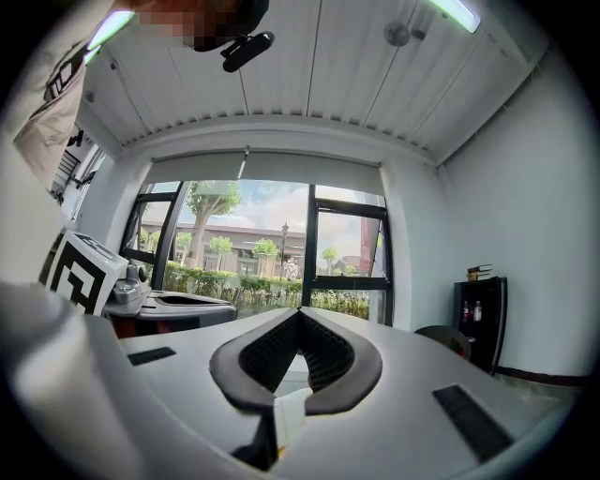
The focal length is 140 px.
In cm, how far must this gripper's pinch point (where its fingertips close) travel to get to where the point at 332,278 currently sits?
131.9

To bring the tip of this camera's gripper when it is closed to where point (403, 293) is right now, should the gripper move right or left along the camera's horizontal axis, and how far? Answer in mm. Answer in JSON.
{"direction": "right", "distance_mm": 1011}

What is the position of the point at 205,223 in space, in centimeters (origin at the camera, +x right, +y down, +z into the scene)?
(-106.2, -18.2, 144.9)

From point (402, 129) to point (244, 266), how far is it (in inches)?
101.66

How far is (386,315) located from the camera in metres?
1.266

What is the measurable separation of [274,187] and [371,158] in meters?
1.338

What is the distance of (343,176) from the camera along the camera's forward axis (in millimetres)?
1580

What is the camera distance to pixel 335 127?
4.633ft

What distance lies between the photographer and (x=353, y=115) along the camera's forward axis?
4.411 feet

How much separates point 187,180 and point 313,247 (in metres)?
1.779

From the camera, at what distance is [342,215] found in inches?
62.26

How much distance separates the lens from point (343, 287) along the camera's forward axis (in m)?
1.328

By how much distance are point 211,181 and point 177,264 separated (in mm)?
1097

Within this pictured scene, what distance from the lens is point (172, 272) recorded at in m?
1.289

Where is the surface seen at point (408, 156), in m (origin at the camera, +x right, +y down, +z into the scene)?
(1.515, -1.158, 1.516)

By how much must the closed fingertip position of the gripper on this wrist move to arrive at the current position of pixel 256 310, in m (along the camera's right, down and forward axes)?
(-0.406, 0.639, 1.161)

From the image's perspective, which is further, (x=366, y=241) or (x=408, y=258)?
(x=366, y=241)

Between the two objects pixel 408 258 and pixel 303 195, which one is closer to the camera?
pixel 408 258

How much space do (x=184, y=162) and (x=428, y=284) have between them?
3.320 meters

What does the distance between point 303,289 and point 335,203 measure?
986 millimetres

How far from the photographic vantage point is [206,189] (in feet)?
5.094

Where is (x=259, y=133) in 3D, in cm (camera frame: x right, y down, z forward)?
(-47.9, -128.0, 145.2)

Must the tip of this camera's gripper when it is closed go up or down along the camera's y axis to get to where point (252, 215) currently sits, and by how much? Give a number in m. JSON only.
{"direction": "up", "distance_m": 0.320}

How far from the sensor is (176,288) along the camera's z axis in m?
1.250
